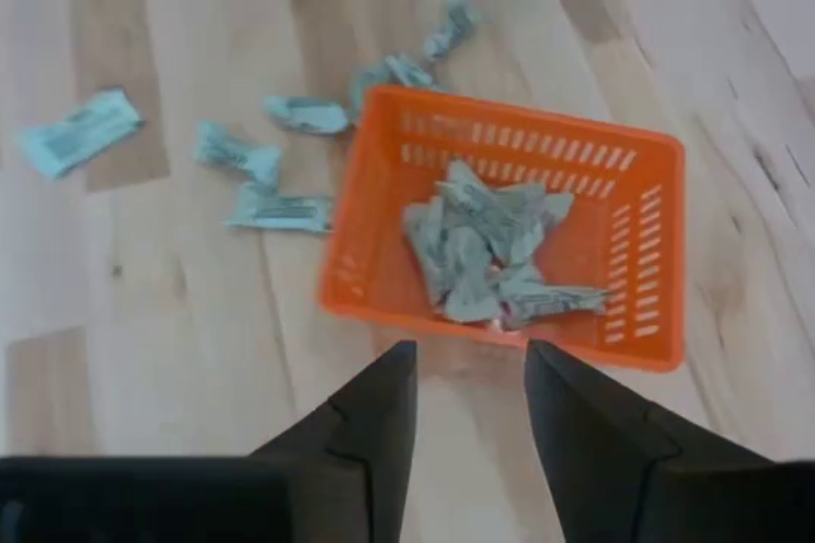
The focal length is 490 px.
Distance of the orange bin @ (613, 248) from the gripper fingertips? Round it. approximately 18 cm
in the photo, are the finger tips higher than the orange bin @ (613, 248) no
